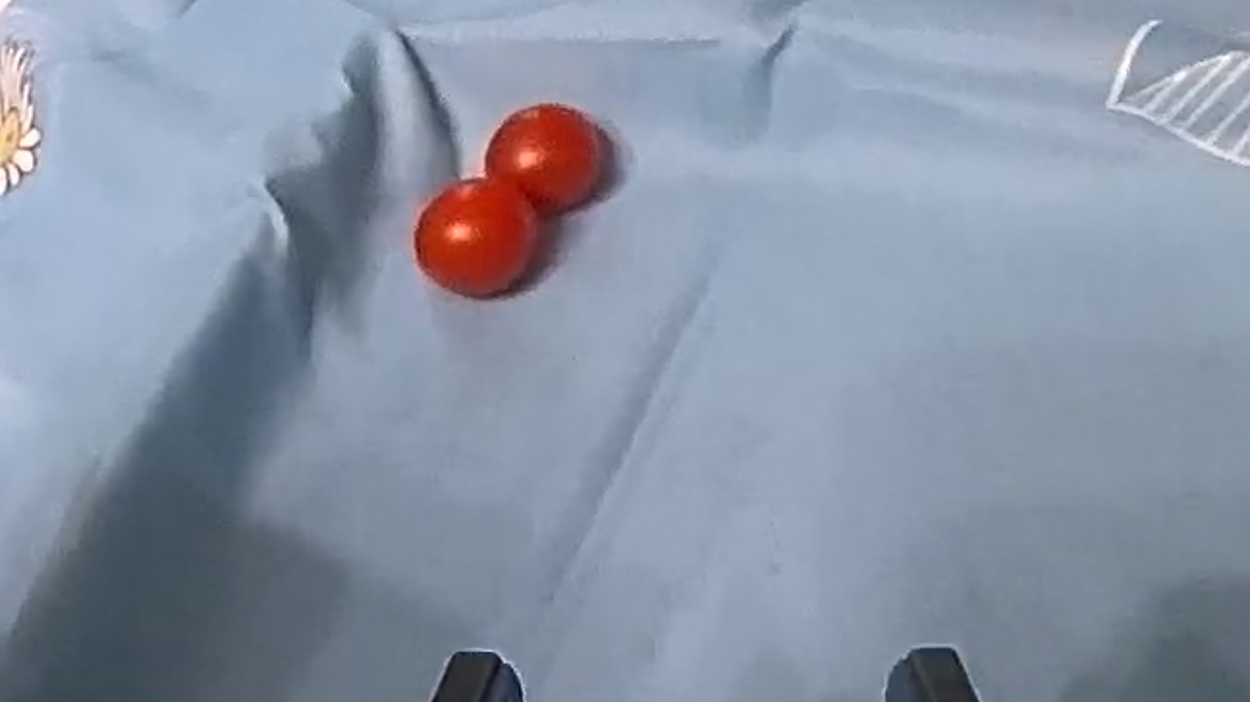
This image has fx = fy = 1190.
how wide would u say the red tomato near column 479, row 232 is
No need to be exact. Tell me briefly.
The width across the red tomato near column 479, row 232 works out to 3 centimeters.
